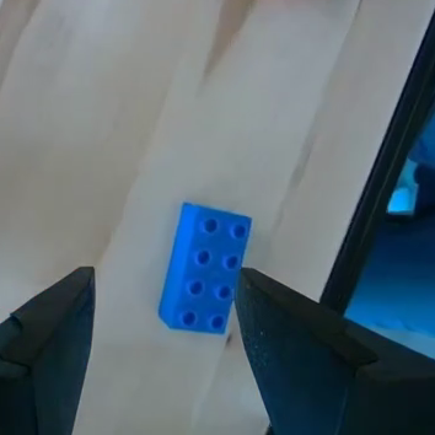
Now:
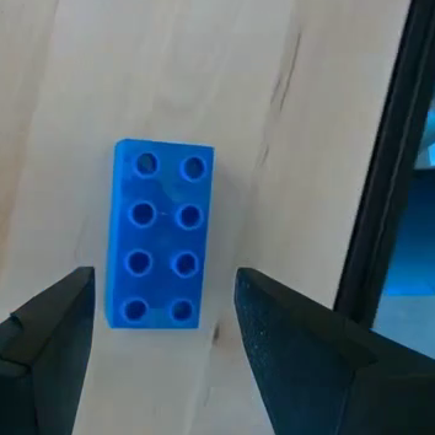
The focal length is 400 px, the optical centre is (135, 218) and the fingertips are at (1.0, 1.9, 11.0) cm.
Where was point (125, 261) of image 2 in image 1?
[187, 286]
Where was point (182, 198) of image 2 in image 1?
[229, 250]
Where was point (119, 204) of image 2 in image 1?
[187, 249]
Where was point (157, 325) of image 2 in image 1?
[201, 329]
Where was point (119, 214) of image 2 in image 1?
[187, 255]
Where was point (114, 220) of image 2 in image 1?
[182, 258]
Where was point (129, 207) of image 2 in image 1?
[195, 252]
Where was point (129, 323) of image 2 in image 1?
[184, 327]
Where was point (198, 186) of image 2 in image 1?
[240, 242]
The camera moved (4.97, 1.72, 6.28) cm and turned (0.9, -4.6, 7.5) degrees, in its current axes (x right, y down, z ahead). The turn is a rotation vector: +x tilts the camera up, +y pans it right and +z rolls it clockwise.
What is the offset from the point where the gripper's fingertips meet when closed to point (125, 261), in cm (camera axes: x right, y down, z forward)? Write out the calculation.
In image 1: (187, 286)
Lens distortion: small
With the camera's turn undone = (187, 286) rotated by (-0.9, 4.6, -7.5) degrees = (229, 284)
Disparity in x = 229 - 125 = 104 px
Pixels from centre = 229 - 135 = 94 px
Depth = (focal length · move right - pixels from centre · move ahead) / disparity = (400 · 4.97 - 94 · 6.28) / 104 = (1988 - 590.32) / 104 = 1397.68 / 104 = 13.4 cm
Right of the camera = (x - centre x) · depth / focal length = (125 - 135) · 13.4 / 400 = -0.3 cm
Down from the camera = (y - centre y) · depth / focal length = (261 - 218) · 13.4 / 400 = 1.4 cm
From the fingertips = (right, down, depth) - fingertips = (-0.3, 1.4, 13.4) - (1.0, 1.9, 11.0) = (-1.3, -0.5, 2.4) cm
Between the fingers? no
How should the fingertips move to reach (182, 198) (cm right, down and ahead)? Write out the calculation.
In image 1: (229, 250)
Lens distortion: small
With the camera's turn undone = (229, 250) rotated by (-0.9, 4.6, -7.5) degrees = (268, 242)
Disparity in x = 268 - 182 = 86 px
Pixels from centre = 268 - 135 = 133 px
Depth = (focal length · move right - pixels from centre · move ahead) / disparity = (400 · 4.97 - 133 · 6.28) / 86 = (1988 - 835.24) / 86 = 1152.76 / 86 = 13.4 cm
Right of the camera = (x - centre x) · depth / focal length = (182 - 135) · 13.4 / 400 = 1.6 cm
Down from the camera = (y - centre y) · depth / focal length = (198 - 218) · 13.4 / 400 = -0.7 cm
From the fingertips = (right, down, depth) - fingertips = (1.6, -0.7, 13.4) - (1.0, 1.9, 11.0) = (0.6, -2.6, 2.4) cm
Between the fingers? no
